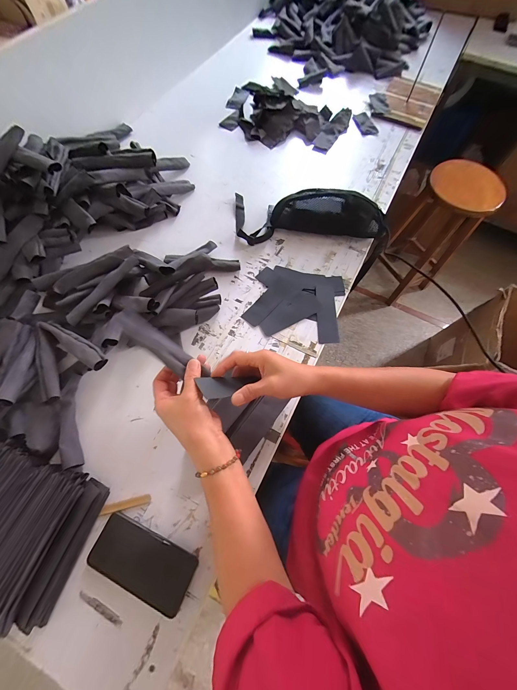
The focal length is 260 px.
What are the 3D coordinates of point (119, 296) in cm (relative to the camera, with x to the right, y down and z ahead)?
(-30.9, -10.8, 57.5)

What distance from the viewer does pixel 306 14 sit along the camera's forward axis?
1056 millimetres

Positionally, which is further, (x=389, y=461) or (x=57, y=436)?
(x=57, y=436)

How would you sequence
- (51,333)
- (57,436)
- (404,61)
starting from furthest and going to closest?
1. (404,61)
2. (51,333)
3. (57,436)

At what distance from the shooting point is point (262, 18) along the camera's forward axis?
110.1cm

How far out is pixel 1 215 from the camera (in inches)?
21.74

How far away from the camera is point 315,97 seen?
951 mm

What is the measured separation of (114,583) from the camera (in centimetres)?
40.5

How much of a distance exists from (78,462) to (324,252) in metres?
0.700

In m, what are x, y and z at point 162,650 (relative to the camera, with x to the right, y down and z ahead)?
(-0.140, 0.447, 0.379)

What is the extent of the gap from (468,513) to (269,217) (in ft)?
2.311

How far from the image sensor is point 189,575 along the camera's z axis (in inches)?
16.15

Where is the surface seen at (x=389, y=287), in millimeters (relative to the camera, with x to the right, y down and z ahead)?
(802, -352, 1583)

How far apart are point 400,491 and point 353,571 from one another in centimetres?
8.1

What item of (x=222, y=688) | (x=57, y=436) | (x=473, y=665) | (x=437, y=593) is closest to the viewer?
(x=473, y=665)

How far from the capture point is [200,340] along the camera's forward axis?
0.572 m

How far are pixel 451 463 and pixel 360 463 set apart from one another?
12.4 cm

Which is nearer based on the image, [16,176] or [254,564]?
[254,564]

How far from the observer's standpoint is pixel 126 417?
1.654 feet

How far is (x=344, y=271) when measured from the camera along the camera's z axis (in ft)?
2.147

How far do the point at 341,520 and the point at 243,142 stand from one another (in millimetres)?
1025

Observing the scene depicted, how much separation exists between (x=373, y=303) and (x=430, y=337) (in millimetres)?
355

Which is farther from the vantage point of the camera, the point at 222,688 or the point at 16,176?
the point at 16,176
